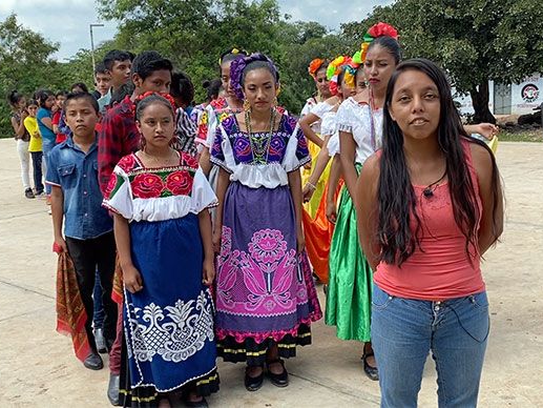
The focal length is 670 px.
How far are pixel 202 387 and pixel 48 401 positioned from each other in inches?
35.2

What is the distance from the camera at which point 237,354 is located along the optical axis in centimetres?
369

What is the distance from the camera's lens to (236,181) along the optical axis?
364 cm

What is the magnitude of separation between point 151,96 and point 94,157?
79 centimetres

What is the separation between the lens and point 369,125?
11.8ft

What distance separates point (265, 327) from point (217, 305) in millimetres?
289

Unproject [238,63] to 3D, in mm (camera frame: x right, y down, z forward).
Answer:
(-179, -769, 3684)

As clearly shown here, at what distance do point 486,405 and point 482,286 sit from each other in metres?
1.40

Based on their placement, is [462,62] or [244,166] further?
[462,62]

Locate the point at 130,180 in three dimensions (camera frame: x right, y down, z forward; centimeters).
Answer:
(-67, -11, 322)

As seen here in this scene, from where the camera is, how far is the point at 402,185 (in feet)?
7.08

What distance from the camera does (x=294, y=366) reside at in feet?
13.1

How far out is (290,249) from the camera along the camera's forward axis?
3.68 metres

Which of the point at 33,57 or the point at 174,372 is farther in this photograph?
the point at 33,57

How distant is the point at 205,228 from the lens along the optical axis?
3425 millimetres

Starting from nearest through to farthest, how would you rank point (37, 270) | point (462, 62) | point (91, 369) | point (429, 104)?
point (429, 104) → point (91, 369) → point (37, 270) → point (462, 62)

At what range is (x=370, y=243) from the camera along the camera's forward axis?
2.37 meters

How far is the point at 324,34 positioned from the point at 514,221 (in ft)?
182

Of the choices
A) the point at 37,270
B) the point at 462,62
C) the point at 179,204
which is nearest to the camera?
the point at 179,204

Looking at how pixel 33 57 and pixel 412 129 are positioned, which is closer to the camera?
pixel 412 129

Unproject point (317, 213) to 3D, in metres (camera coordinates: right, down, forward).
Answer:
(0.33, 0.07, 4.84)

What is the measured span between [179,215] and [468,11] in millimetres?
16018

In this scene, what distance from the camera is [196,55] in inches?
1124
